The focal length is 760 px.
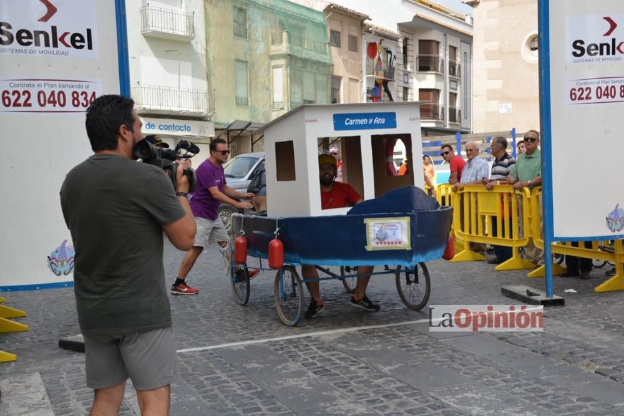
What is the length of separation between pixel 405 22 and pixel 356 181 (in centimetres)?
4599

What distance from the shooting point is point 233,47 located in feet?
125

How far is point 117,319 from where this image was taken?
324cm

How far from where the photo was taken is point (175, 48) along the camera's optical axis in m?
34.9

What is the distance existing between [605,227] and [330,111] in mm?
3242

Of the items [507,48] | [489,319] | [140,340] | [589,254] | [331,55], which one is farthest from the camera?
[331,55]

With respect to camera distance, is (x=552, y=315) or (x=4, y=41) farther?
(x=552, y=315)

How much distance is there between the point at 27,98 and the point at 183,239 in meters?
3.68

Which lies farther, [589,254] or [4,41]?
[589,254]

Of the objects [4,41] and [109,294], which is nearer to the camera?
[109,294]

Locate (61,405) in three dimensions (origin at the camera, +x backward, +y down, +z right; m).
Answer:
(-5.05, 1.32, -1.67)

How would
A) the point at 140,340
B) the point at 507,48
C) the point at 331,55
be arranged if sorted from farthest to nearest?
1. the point at 331,55
2. the point at 507,48
3. the point at 140,340

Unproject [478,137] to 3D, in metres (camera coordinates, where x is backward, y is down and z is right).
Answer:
(-21.31, -1.99, 4.71)

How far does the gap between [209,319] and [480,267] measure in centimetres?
497

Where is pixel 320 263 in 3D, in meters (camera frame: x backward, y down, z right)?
(-6.94, 0.51, 0.08)

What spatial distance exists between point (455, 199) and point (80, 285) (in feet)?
31.4

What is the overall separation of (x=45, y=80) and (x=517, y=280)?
636 cm

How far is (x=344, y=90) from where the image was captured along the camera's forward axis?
47.7 metres

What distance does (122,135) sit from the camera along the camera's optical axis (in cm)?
330

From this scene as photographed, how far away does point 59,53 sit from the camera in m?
6.37

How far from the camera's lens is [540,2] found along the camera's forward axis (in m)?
7.78

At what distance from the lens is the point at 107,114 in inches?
130

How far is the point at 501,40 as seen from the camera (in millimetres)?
26016
